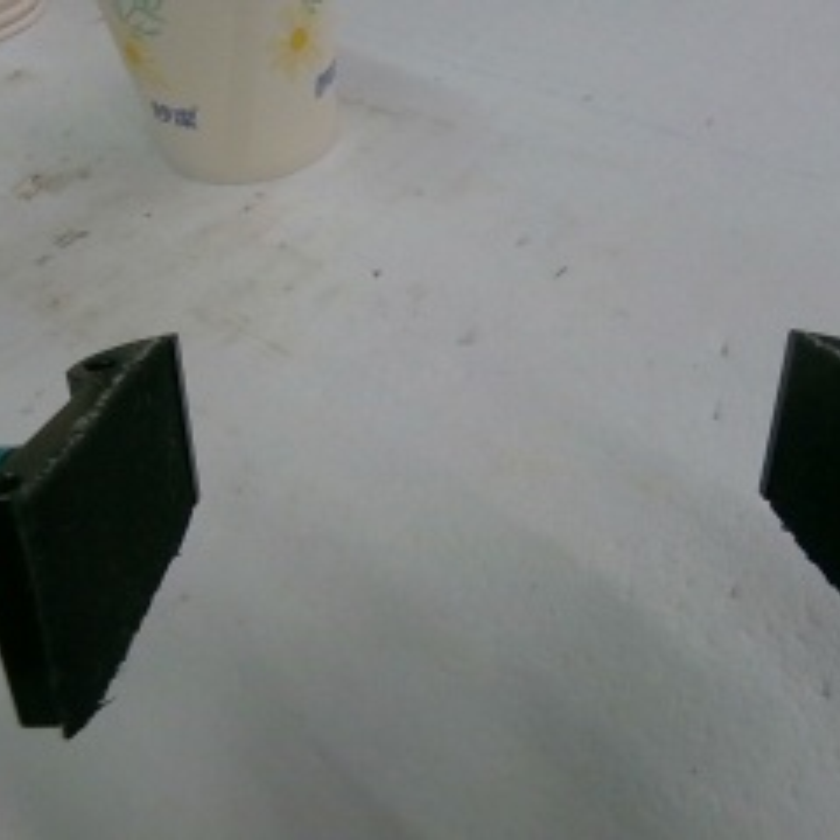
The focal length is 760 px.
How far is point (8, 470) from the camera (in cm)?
7.2
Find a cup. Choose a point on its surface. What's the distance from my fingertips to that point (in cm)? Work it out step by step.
Where the fingertips would meet: pixel (479, 463), depth: about 11.2 cm
Cup: pixel (232, 78), depth: about 19.0 cm
Forward = object depth - fingertip depth = 19.0 - 11.2 = 7.8 cm
Right of the fingertips: about -5.5 cm
Down from the fingertips: about -9.2 cm
Straight-line distance = sqrt(forward^2 + right^2 + down^2) = sqrt(7.8^2 + (-5.5)^2 + (-9.2)^2) = 13.3 cm
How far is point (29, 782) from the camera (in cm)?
11.1
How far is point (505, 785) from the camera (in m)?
0.108
